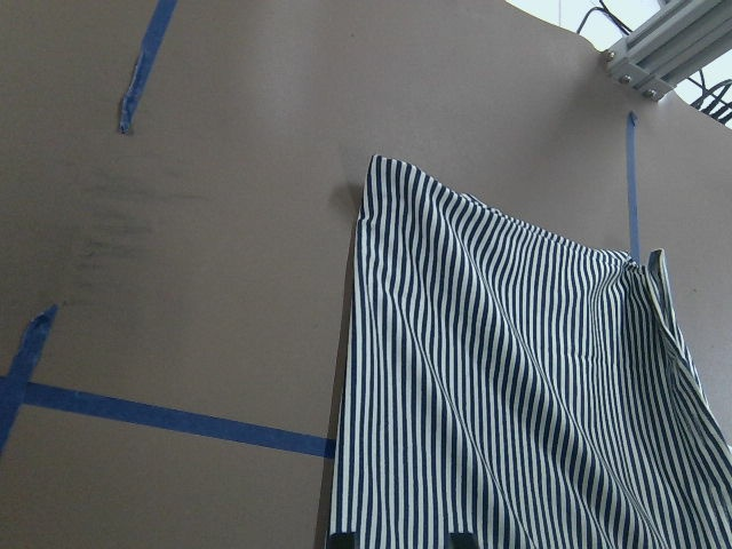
From the lens, the point at <445, 422> is about 32.3 centimetres away.
Comparing the point at <379, 483> and the point at <482, 175>, the more distant object is the point at <482, 175>.
In this photo, of the point at <62, 503> and the point at <271, 383>, the one closer to the camera is the point at <62, 503>.
The Euclidean distance from the point at <62, 503> to the point at <271, 383> measures 10.9 centimetres.
Looking at the point at <442, 84> and the point at <65, 256>, the camera sits closer to the point at <65, 256>.
Between the point at <65, 256> and the point at <445, 422>, the distance is 22.9 centimetres.
The distance from the point at <442, 84> to the point at <379, 483> is 29.4 centimetres.
